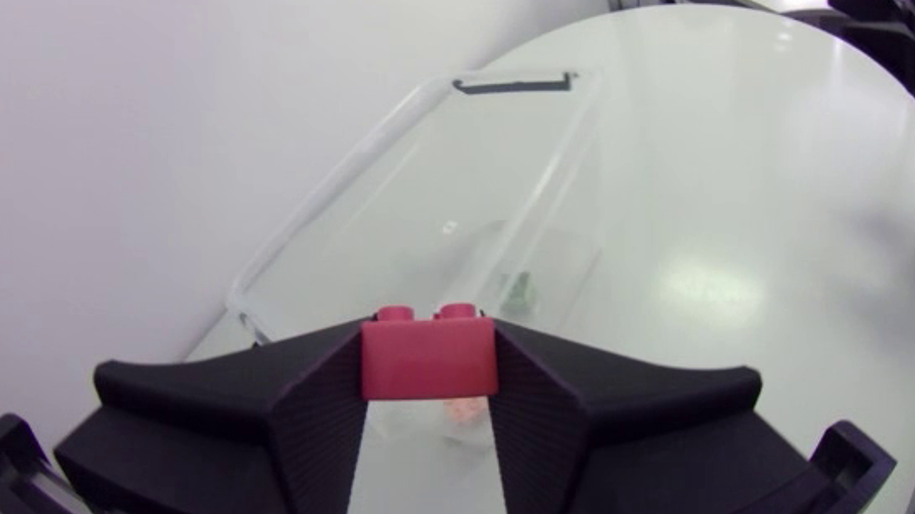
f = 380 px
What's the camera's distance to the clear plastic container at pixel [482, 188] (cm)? 48.0 cm
